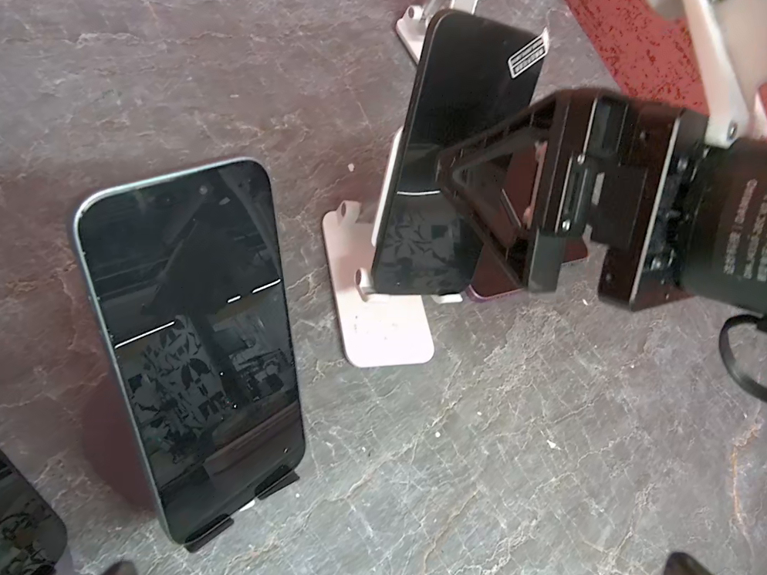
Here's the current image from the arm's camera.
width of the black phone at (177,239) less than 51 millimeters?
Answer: No
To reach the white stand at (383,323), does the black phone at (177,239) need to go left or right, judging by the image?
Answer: Right
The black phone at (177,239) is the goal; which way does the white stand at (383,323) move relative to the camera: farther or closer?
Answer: Closer
